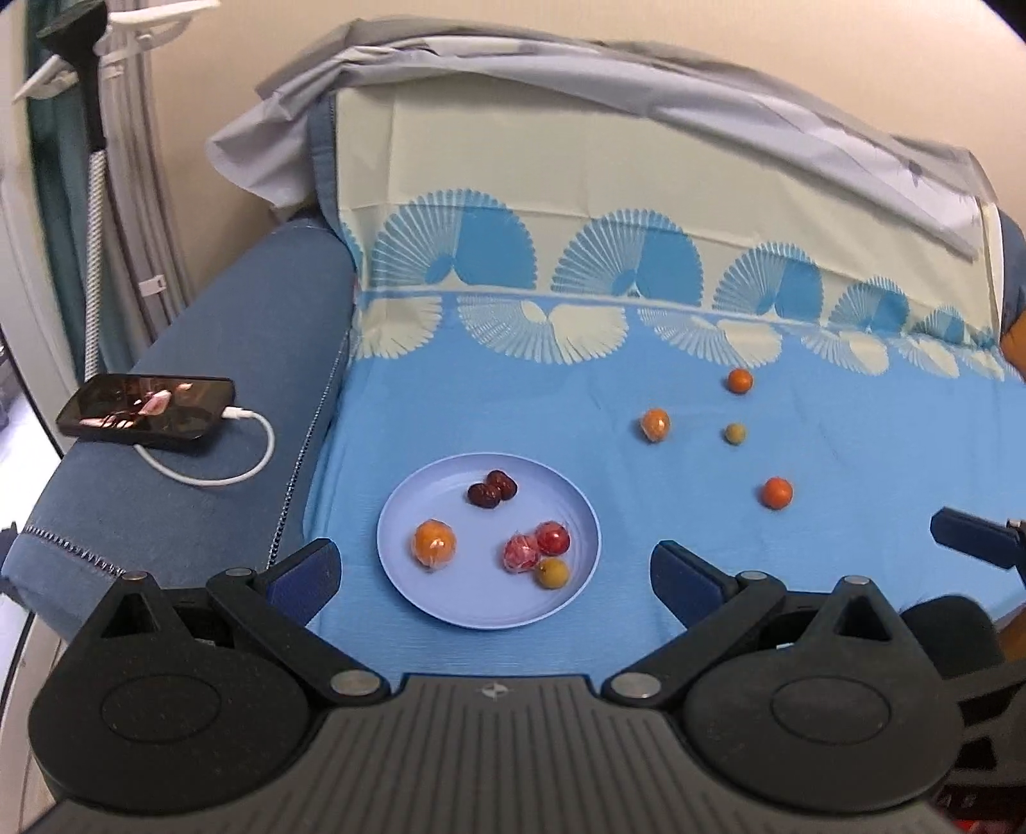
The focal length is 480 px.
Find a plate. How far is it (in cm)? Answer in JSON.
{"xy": [472, 592], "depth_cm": 39.6}
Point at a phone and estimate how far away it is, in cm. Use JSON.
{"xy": [161, 412], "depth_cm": 30.2}
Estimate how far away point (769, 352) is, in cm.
72.6
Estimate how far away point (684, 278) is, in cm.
77.3
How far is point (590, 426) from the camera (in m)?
0.579
